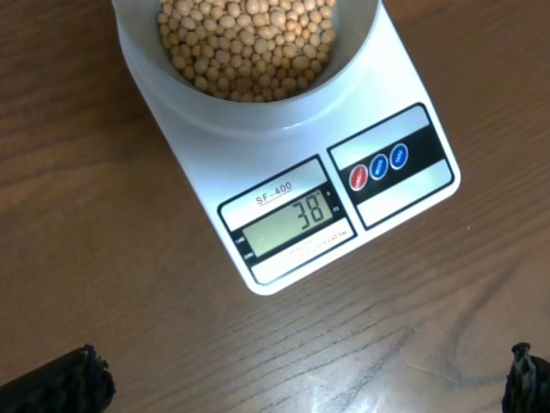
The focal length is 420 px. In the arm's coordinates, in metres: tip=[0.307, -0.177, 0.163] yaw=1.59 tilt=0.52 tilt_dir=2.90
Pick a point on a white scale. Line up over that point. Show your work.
White scale: pixel (317, 167)
Where the gripper would land: (270, 295)
Offset right in the image: about 0.025 m
Offset up in the image: about 0.078 m
Image right, in the arm's axes = (cos(yaw), sin(yaw)) = (cos(1.59), sin(1.59)) = (-0.019, 1.000)
Image up, in the arm's axes = (-sin(yaw), cos(yaw)) = (-1.000, -0.019)
Move = offset right * image right + offset up * image up = 0.025 * (-0.019, 1.000) + 0.078 * (-1.000, -0.019) = (-0.078, 0.024) m
Target = tip + move = (0.307, -0.177) + (-0.078, 0.024) = (0.229, -0.153) m
Length of the move = sqrt((-0.078)^2 + 0.024^2) = 0.082 m
Already lined up (within 0.02 m)? 0.082 >= 0.02, so no
